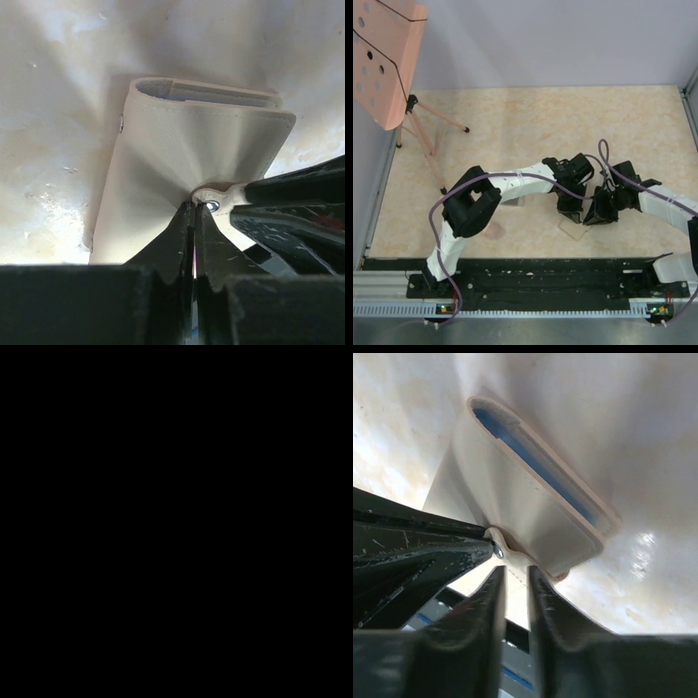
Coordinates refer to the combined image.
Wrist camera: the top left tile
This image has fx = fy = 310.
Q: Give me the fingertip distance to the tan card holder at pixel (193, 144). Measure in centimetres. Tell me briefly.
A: Estimated at 4 centimetres.
